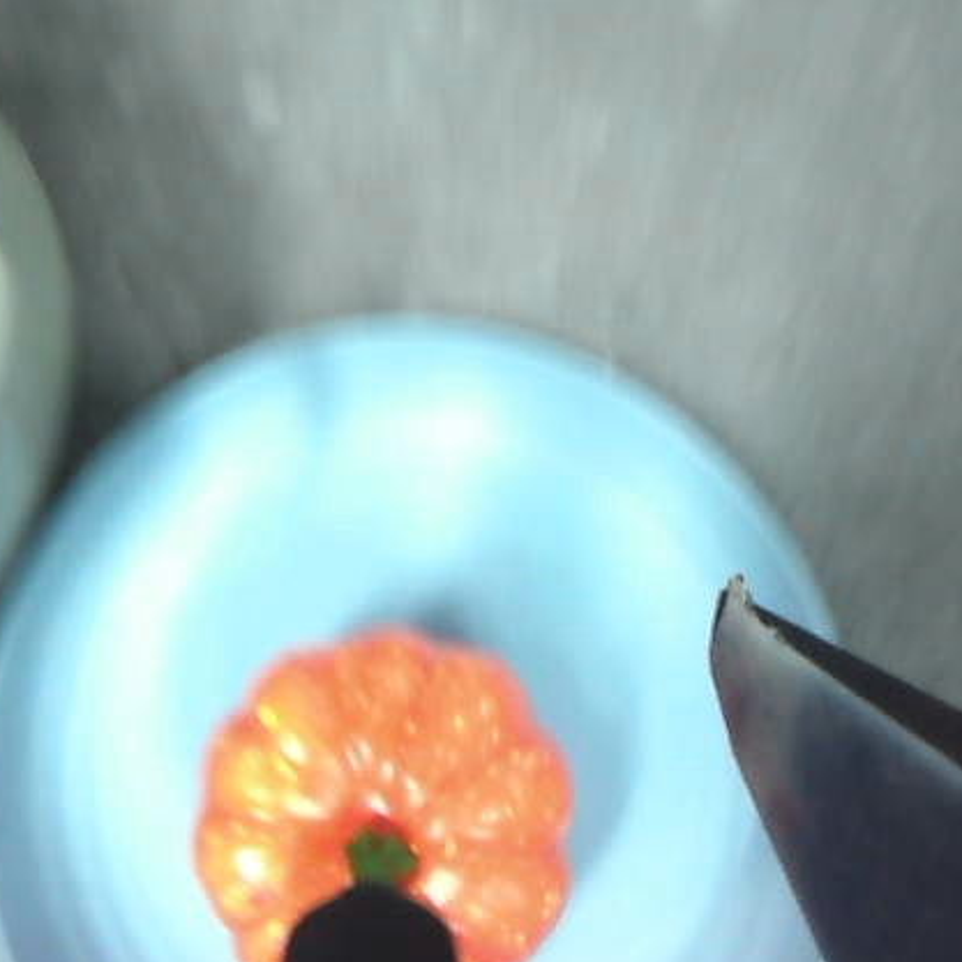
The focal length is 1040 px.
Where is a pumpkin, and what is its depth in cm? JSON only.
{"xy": [386, 792], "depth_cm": 19.9}
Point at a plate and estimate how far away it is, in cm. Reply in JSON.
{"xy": [381, 467], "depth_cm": 28.1}
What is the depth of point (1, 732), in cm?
25.2
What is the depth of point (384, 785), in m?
0.20
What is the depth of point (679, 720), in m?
0.25
